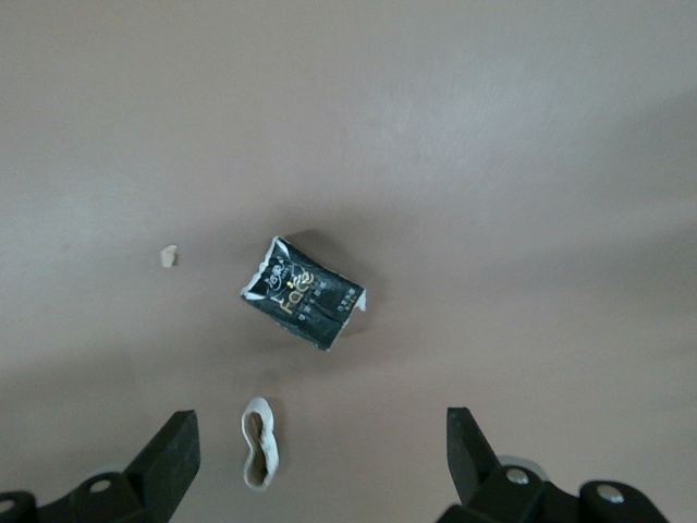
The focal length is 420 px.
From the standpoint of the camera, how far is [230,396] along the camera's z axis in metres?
0.343

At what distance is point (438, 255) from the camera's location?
1.011 ft

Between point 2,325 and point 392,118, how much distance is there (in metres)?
0.353

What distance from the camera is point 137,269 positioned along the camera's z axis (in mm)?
326

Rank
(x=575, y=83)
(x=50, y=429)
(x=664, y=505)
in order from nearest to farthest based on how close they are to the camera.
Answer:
(x=575, y=83)
(x=664, y=505)
(x=50, y=429)

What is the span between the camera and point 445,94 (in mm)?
285

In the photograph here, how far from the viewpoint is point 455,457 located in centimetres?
13.5

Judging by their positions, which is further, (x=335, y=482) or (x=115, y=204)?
(x=335, y=482)

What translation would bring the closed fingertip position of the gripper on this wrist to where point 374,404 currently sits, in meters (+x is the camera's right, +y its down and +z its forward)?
(0.029, 0.053, 0.173)

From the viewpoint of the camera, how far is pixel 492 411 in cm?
33.1

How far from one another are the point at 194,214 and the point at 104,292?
0.330 ft

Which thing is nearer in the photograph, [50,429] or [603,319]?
[603,319]

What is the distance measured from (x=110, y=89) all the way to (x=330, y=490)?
1.173ft

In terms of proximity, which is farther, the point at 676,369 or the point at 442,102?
the point at 676,369

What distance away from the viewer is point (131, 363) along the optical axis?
34.3cm

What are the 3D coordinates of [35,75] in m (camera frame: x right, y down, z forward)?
(-0.227, -0.135, 0.300)

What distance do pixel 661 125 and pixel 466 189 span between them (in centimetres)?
13.4

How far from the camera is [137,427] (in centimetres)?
35.5

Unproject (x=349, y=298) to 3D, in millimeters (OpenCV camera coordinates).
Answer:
(-2, 25, 299)

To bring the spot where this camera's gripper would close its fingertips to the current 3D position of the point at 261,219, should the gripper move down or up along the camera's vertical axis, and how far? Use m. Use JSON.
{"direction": "up", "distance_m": 0.092}

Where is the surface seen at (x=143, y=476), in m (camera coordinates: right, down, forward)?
(-0.056, 0.058, 0.113)

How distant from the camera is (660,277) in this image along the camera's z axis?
11.84 inches

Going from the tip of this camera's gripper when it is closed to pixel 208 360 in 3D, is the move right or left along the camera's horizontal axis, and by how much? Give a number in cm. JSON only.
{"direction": "left", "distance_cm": 10.4}

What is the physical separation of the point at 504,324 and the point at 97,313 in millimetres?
319

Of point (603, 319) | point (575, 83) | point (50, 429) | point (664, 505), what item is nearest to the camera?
point (575, 83)

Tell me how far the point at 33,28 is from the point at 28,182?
0.108m

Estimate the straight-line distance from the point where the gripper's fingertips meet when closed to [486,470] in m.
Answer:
0.070
